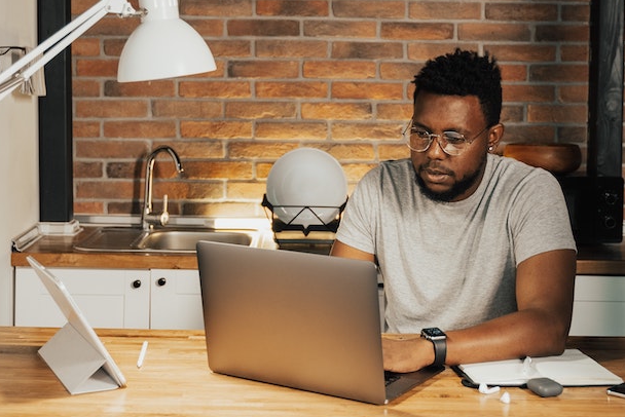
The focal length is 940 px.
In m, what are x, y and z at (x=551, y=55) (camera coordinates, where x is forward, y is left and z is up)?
(3.68, -0.94, 0.60)

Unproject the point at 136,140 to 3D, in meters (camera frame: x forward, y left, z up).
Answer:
(3.71, 0.70, 0.27)

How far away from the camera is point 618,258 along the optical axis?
314cm

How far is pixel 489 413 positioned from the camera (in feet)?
5.38

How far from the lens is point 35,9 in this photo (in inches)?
135

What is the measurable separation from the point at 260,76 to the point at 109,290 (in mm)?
1062

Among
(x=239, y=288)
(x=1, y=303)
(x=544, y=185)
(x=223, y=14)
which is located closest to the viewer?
(x=239, y=288)

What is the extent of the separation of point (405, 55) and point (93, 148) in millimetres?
1283

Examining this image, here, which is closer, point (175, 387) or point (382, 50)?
point (175, 387)

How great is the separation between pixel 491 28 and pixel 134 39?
2.20 meters

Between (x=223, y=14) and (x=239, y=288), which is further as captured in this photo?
(x=223, y=14)

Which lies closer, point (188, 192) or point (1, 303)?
point (1, 303)

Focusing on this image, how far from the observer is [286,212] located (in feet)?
11.0

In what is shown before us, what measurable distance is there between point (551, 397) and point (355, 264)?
17.7 inches

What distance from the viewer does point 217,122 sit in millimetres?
3703

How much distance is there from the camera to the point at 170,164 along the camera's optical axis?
3.72 meters

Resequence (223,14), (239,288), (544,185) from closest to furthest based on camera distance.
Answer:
(239,288)
(544,185)
(223,14)

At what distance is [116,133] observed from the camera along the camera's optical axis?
3700 mm

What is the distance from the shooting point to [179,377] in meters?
1.84

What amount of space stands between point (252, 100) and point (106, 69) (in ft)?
1.90

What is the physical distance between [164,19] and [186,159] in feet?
6.53

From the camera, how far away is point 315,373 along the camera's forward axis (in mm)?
1721

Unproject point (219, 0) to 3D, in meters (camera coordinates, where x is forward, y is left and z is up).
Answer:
(3.65, 0.36, 0.81)
